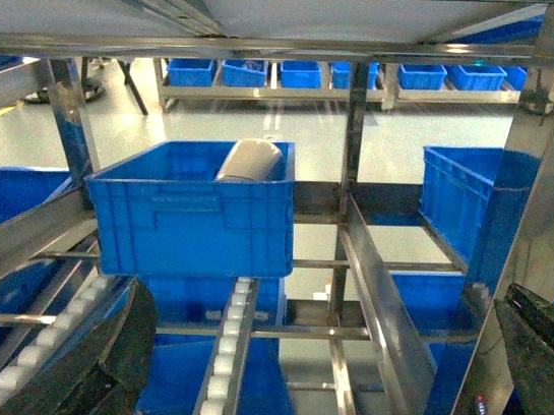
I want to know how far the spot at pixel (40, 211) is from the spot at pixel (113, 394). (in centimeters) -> That's roughly 92.6 cm.
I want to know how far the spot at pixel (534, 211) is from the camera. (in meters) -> Somewhere near 0.209 m.
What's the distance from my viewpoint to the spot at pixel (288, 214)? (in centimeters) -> 63.8 cm or so.
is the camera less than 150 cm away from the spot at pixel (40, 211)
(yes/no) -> Yes.
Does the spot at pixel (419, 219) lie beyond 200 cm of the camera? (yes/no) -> No.
